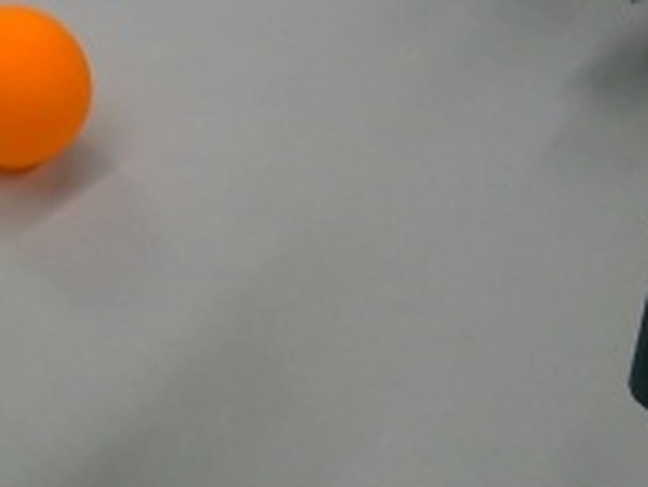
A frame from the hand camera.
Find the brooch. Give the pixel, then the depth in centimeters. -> There isn't a brooch in this view.
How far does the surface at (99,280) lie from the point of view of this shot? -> 17.2 cm
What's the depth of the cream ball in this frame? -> I can't spot any cream ball.
